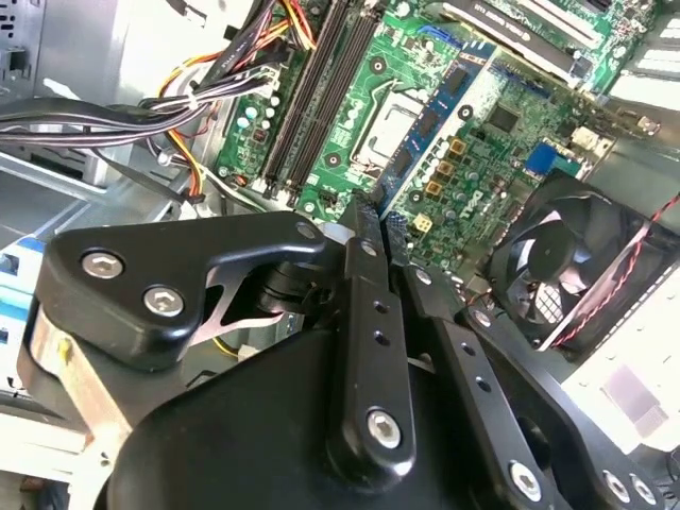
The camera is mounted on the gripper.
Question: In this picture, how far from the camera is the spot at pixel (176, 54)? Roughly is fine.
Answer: Somewhere near 31 cm.

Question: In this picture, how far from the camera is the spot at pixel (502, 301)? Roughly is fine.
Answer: Somewhere near 29 cm.

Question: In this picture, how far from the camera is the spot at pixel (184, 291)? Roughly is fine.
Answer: Somewhere near 8 cm.

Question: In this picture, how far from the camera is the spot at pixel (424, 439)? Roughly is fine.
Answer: Somewhere near 7 cm.

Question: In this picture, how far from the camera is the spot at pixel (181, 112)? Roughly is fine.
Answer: Somewhere near 25 cm.

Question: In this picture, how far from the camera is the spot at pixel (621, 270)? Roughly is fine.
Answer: Somewhere near 22 cm.

